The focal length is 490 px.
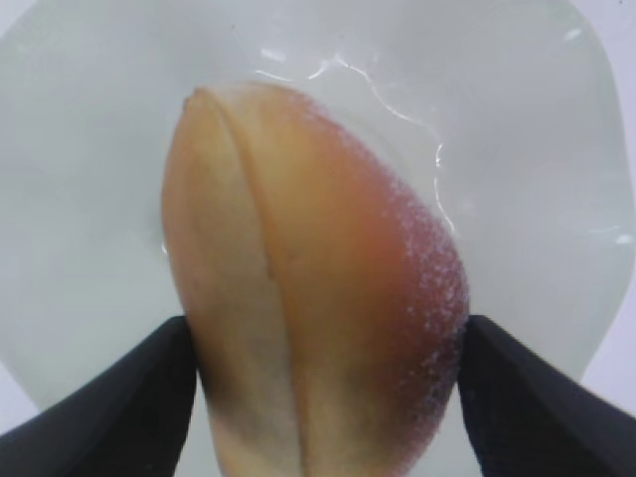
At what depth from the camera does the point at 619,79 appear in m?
0.215

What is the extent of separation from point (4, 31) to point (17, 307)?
94 mm

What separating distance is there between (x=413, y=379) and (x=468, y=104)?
0.128 metres

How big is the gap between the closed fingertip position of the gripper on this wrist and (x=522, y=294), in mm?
136

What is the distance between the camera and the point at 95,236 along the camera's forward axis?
0.181m

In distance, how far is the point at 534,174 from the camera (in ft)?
0.653

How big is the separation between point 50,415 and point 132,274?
0.387 feet

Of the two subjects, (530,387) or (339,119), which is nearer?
(530,387)

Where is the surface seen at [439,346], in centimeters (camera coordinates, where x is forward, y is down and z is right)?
(10.2, 2.6, 2.5)

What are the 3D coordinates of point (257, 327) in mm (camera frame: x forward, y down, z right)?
(91, 20, -11)

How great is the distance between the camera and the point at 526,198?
0.206m

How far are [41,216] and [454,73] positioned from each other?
0.158 m

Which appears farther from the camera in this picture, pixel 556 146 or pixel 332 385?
pixel 556 146

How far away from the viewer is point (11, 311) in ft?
0.583

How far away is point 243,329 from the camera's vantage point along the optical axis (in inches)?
3.66

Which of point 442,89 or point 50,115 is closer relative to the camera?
point 50,115

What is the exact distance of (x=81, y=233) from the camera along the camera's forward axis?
177 mm

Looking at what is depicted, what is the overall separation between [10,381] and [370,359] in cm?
19.0

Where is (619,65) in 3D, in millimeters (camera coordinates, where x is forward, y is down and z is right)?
(215, -69, 131)

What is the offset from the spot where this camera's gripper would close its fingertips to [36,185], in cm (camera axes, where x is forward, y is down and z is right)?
(4.4, -4.4, -9.6)

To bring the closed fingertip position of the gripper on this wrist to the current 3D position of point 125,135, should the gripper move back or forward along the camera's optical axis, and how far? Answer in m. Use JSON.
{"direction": "forward", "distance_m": 0.061}

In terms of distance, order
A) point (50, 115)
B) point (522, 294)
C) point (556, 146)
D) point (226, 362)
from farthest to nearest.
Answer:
point (522, 294), point (556, 146), point (50, 115), point (226, 362)

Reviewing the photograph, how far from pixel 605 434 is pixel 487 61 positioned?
14.3 centimetres

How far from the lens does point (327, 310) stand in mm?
88

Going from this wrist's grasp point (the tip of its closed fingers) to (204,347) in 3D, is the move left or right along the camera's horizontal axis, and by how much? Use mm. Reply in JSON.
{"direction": "left", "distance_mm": 27}

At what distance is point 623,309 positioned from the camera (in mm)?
227

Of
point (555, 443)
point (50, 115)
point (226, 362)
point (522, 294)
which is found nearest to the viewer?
point (555, 443)
